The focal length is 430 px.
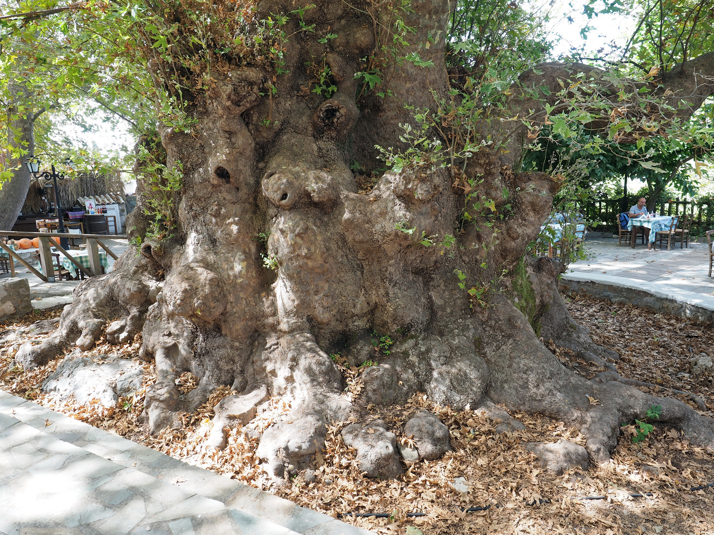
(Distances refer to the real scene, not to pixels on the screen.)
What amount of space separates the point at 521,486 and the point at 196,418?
2648 mm

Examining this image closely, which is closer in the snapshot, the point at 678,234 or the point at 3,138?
the point at 3,138

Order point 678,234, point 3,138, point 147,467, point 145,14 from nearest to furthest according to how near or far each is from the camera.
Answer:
point 147,467 → point 145,14 → point 3,138 → point 678,234

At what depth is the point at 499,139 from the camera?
432 centimetres

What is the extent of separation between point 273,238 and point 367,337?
1280 mm

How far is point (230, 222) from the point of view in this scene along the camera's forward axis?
421 centimetres

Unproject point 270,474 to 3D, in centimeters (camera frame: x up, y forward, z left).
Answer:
(-147, 309, 62)

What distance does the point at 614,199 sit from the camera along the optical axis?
17.3 meters

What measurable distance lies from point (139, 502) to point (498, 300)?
11.1ft

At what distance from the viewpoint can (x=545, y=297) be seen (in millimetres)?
5062

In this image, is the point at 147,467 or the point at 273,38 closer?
the point at 147,467

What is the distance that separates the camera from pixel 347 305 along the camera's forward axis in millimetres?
4078

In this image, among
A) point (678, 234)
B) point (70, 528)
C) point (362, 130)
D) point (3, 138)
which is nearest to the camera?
point (70, 528)

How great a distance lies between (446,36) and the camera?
4520 mm

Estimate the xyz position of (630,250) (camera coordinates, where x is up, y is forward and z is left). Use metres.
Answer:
(0.50, 13.20, -8.33)

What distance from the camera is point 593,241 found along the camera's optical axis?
15.8 m

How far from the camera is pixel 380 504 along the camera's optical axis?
2891mm

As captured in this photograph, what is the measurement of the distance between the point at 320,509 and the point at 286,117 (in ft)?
11.6

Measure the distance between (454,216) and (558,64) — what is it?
91.0 inches

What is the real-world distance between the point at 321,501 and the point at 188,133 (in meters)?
3.55

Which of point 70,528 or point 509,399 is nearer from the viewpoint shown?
point 70,528

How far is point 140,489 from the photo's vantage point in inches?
102

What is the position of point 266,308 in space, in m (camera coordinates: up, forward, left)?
(-0.39, 4.13, 0.86)
